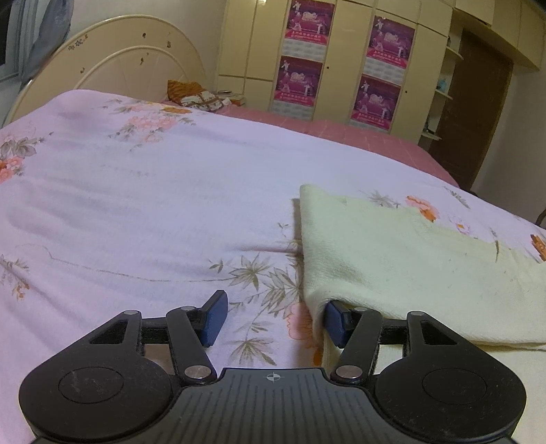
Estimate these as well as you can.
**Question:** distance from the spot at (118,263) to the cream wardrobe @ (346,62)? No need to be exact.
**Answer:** 2.5 m.

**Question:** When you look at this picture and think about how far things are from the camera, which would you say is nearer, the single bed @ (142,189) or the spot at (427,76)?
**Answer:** The single bed @ (142,189).

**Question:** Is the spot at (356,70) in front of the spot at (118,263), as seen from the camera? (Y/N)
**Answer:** N.

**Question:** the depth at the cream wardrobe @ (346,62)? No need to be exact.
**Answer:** 2.0 m.

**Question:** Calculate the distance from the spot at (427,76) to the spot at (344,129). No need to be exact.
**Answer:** 1.2 m.

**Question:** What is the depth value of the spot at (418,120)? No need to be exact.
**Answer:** 2.1 m.

